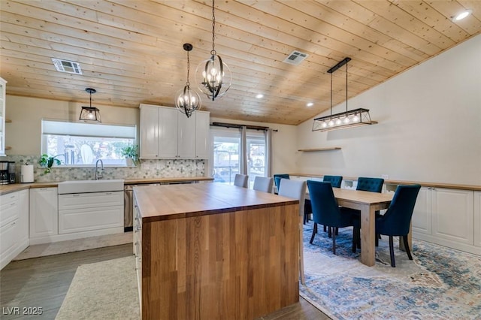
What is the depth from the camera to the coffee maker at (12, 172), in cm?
345.9
